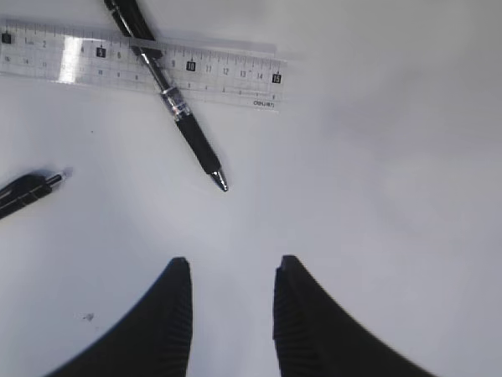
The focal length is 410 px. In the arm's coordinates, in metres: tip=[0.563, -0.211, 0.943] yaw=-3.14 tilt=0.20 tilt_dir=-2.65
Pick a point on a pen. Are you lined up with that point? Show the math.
Pen: pixel (26, 190)
Where the gripper would land: (186, 146)
Gap right in the picture ≈ -0.093 m
Gap up in the picture ≈ -0.019 m
Picture right, in the arm's axes = (cos(yaw), sin(yaw)) = (cos(-3.14), sin(-3.14)) = (-1.000, -0.002)
Picture up, in the arm's axes = (-sin(yaw), cos(yaw)) = (0.002, -1.000)
Move = gap right × picture right + gap up × picture up = -0.093 × (-1.000, -0.002) + (-0.019) × (0.002, -1.000) = (0.093, 0.019) m
Goal = tip + move = (0.563, -0.211) + (0.093, 0.019) = (0.656, -0.192) m
Distance to move = √(0.093² + 0.019²) = 0.095 m
Lined up (within 0.02 m)? 0.095 ≥ 0.02, so no
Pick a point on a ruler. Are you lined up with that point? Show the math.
Ruler: pixel (54, 53)
Where the gripper would land: (186, 146)
Gap right in the picture ≈ -0.071 m
Gap up in the picture ≈ 0.055 m
Picture right, in the arm's axes = (cos(yaw), sin(yaw)) = (cos(-3.14), sin(-3.14)) = (-1.000, -0.002)
Picture up, in the arm's axes = (-sin(yaw), cos(yaw)) = (0.002, -1.000)
Move = gap right × picture right + gap up × picture up = -0.071 × (-1.000, -0.002) + 0.055 × (0.002, -1.000) = (0.071, -0.055) m
Goal = tip + move = (0.563, -0.211) + (0.071, -0.055) = (0.634, -0.266) m
Distance to move = √(0.071² + (-0.055)²) = 0.090 m
Lined up (within 0.02 m)? 0.090 ≥ 0.02, so no
